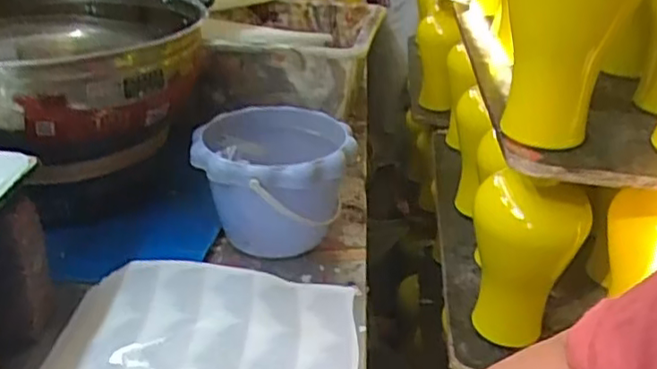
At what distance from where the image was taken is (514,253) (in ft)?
1.896

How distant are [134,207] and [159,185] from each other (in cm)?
3.6

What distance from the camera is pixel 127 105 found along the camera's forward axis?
0.585 m

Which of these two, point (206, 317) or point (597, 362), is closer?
point (597, 362)

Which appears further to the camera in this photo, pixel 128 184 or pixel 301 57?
pixel 301 57

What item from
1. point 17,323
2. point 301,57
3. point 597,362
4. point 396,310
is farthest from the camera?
point 396,310

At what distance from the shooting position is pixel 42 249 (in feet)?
1.734

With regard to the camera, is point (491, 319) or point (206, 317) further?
point (491, 319)

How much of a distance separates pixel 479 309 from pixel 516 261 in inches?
3.19

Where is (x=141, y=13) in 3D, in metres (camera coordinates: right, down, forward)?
(-0.243, -0.222, 0.832)

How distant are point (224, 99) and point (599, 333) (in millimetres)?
669

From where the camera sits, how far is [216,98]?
0.892 metres

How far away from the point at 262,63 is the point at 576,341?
24.46 inches

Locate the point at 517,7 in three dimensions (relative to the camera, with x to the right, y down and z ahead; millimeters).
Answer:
(144, -135, 487)

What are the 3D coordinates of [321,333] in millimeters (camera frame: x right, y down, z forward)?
(-6, 127, 544)

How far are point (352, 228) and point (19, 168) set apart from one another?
1.140 feet

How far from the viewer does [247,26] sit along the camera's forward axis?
43.77 inches

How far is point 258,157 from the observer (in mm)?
749

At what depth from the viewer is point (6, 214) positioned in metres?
0.472

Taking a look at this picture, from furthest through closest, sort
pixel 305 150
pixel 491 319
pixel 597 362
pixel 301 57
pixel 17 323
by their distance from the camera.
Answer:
pixel 301 57
pixel 305 150
pixel 491 319
pixel 17 323
pixel 597 362

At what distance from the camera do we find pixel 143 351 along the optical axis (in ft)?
1.695

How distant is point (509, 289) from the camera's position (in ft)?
1.969

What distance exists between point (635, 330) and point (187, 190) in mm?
542
